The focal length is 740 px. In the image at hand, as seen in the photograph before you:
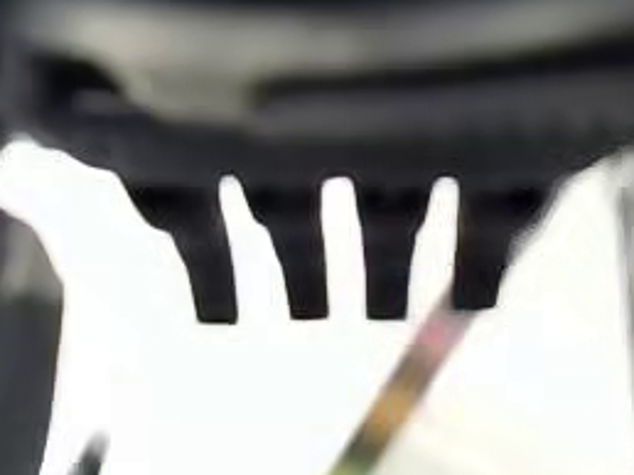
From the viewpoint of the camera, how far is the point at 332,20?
0.056 m

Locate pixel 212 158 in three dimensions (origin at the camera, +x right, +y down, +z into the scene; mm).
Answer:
(-10, -7, 71)

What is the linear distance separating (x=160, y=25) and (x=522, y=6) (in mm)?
26

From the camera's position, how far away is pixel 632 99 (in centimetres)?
6.3

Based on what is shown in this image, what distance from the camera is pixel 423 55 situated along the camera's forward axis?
5.8 centimetres

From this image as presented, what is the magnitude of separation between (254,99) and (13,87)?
0.74 inches

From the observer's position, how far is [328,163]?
0.075 meters

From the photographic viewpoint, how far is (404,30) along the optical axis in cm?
5.6

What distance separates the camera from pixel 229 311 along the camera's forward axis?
13.3 centimetres

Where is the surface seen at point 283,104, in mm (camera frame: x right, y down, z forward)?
(-3, -11, 62)

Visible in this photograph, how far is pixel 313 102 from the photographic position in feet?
0.204

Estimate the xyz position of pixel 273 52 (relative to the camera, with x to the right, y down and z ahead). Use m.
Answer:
(-0.003, -0.013, 0.057)

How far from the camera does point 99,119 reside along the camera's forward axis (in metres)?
0.065

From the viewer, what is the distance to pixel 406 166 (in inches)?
2.97
